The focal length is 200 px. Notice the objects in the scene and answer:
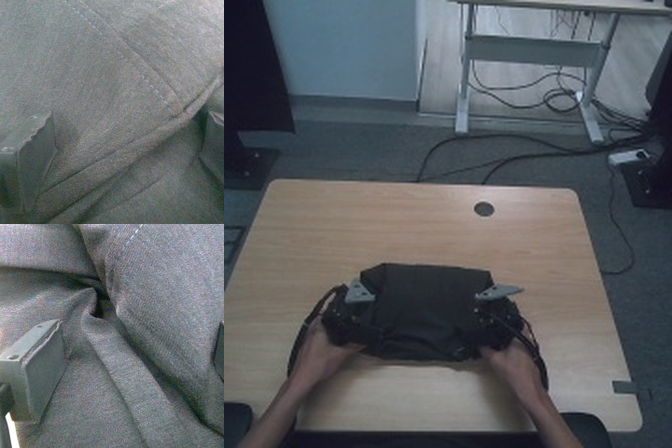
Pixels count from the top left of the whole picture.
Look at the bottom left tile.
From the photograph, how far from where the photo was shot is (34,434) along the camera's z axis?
3.57 inches

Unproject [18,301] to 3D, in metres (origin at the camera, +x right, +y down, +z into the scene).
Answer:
(-0.059, -0.022, 0.132)

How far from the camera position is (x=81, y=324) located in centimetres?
12.2

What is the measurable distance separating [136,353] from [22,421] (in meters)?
0.060

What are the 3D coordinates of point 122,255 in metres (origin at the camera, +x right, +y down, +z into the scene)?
(0.006, -0.042, 0.104)

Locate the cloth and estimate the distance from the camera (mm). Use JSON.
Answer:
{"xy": [162, 294], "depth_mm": 101}

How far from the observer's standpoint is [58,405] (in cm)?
9.6

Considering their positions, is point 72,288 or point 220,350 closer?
point 220,350

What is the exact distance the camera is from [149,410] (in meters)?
0.087

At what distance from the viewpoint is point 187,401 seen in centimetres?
9.6

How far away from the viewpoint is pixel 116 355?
10.2 centimetres

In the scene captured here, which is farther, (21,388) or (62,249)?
(62,249)

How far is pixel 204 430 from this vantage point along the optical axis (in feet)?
0.293

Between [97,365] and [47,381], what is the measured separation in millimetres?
26

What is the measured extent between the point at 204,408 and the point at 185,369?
20 millimetres

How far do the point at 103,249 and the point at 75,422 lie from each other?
0.294 feet

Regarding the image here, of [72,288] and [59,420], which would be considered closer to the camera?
[59,420]
